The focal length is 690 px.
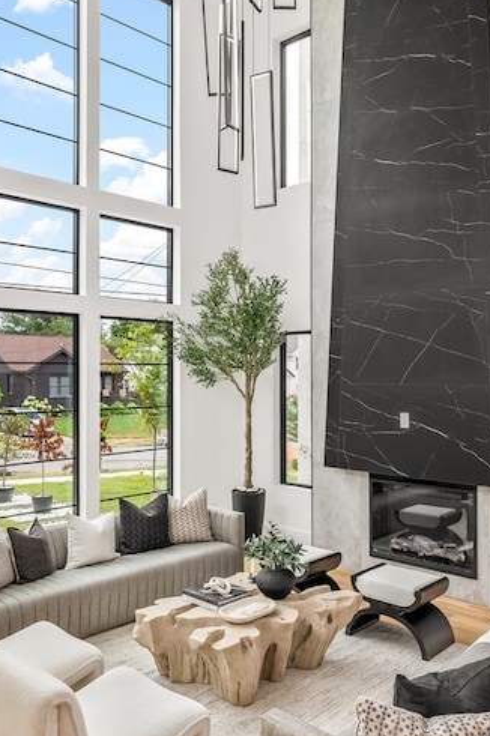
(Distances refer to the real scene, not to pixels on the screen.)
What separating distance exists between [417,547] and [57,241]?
3908 millimetres

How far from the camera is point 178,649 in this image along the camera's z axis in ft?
12.0

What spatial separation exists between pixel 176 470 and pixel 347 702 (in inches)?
140

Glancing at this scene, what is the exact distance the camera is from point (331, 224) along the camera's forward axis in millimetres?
5909

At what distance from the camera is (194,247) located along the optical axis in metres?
6.84

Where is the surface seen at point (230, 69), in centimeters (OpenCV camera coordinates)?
(-7, -147, 339)

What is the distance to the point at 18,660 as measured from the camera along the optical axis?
2.37 metres

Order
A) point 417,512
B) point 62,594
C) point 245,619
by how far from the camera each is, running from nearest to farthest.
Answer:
point 245,619
point 62,594
point 417,512

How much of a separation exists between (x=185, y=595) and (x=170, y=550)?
122 cm

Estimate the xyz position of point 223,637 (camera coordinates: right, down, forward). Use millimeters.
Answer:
(-104, 1341, 3423)

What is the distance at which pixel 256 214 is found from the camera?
7076mm

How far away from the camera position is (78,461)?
19.5ft

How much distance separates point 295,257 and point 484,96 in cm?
237

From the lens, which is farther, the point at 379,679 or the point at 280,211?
the point at 280,211

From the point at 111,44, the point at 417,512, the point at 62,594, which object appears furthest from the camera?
the point at 111,44

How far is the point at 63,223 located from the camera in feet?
19.6

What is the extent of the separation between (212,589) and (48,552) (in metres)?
1.25

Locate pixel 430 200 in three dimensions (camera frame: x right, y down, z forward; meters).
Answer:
(1.39, -1.25, 5.04)

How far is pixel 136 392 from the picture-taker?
6459mm

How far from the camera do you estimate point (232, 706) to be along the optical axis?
11.4ft

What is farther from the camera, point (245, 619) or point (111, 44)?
point (111, 44)

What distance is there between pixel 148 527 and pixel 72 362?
5.49 feet

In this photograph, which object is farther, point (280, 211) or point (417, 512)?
point (280, 211)
